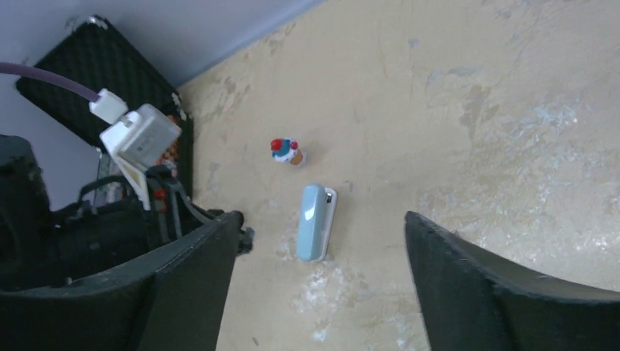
Depth to the surface at (x=42, y=19), please.
25.4 inches

How much distance lies between the surface at (x=63, y=203) and the surface at (x=364, y=123), point to point?
28.2 inches

From where the camera stands, is the surface at (x=364, y=123) or the surface at (x=532, y=124) closer?
the surface at (x=532, y=124)

How far into the scene is the surface at (x=63, y=203), counting from the camera?
30.9 inches

What distance is there between the surface at (x=273, y=151) and the surface at (x=42, y=19)?
21.0 inches

How far are the surface at (x=435, y=318) and the surface at (x=532, y=124) from each other?
14.5 inches

Depth estimate for the surface at (x=273, y=151), please.
19.5 inches

depth of the surface at (x=562, y=149)
14.1 inches

